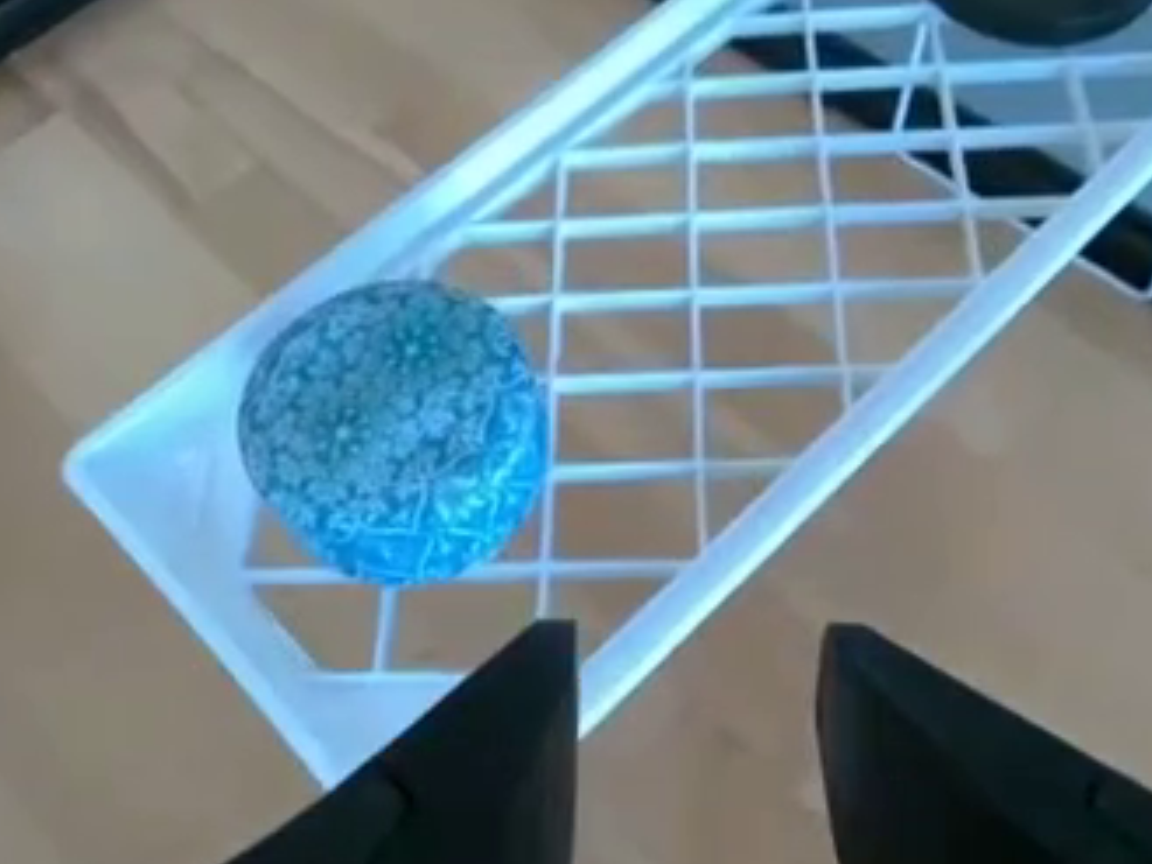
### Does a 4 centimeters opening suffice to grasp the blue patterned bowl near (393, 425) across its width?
no

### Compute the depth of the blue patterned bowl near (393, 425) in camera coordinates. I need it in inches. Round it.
Its depth is about 9 inches.

